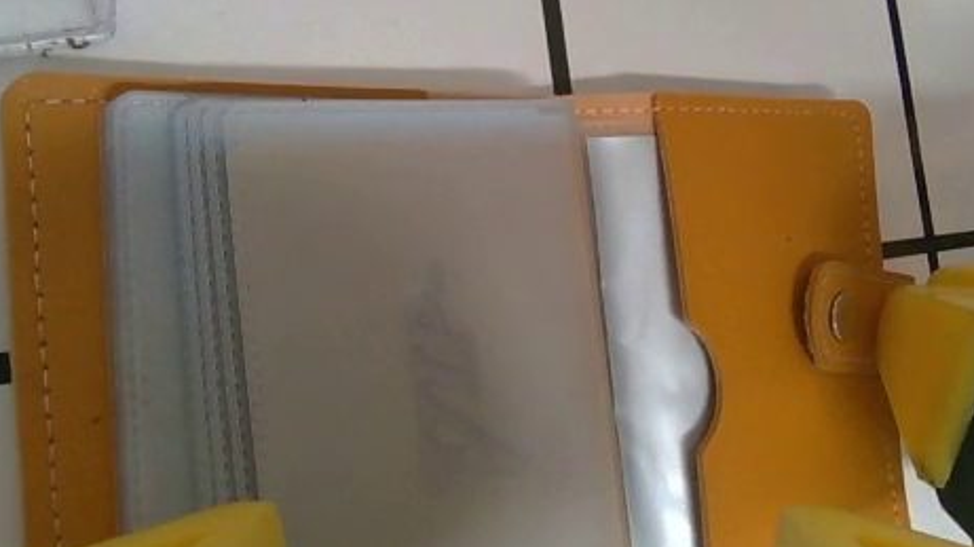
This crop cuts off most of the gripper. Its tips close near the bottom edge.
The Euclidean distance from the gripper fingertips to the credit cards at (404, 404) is 31 mm.
